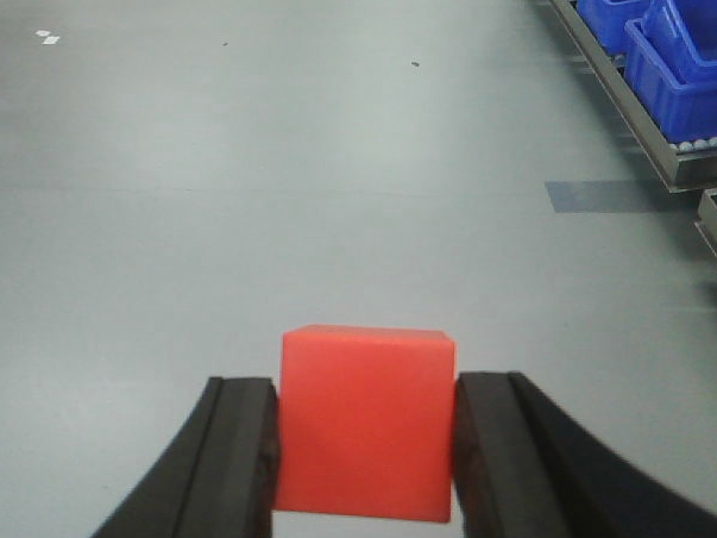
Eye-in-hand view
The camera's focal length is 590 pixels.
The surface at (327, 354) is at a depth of 11.2 centimeters.
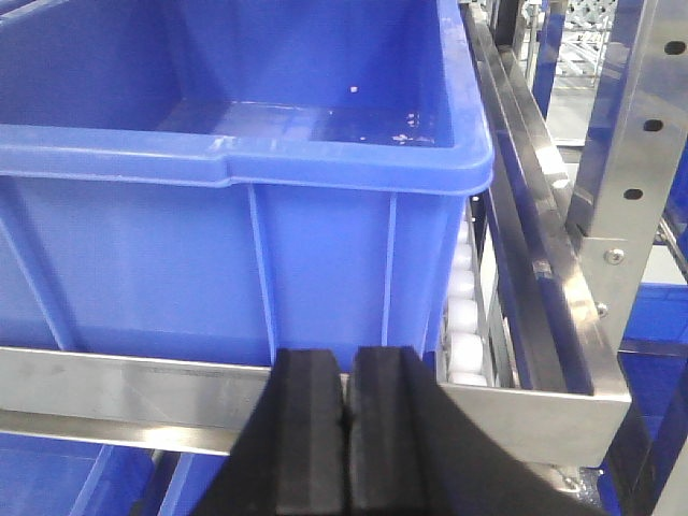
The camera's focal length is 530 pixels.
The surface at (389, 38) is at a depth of 63.7 centimeters.
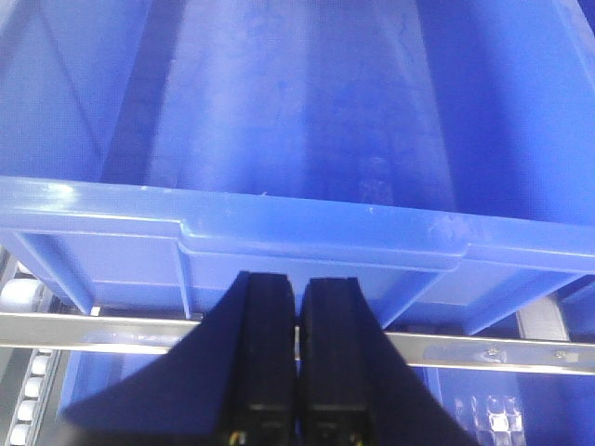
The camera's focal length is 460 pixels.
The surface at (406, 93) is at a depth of 48.1 centimeters.
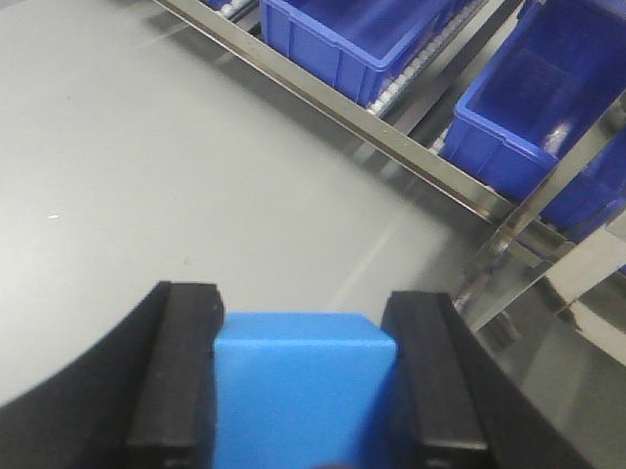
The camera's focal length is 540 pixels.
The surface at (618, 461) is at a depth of 115.2 centimeters.
